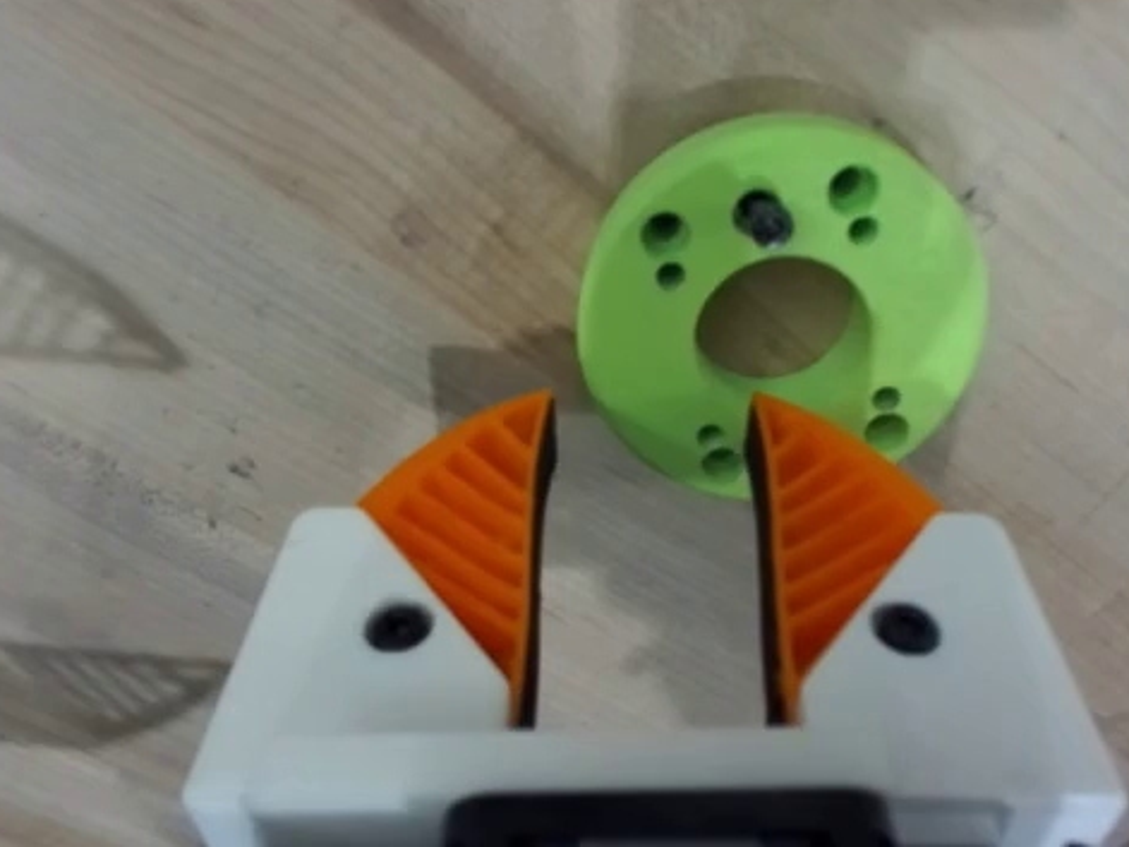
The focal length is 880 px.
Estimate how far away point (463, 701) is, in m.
0.12
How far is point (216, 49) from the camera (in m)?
0.18
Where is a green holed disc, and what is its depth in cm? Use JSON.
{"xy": [780, 185], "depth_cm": 17.3}
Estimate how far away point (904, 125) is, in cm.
19.0
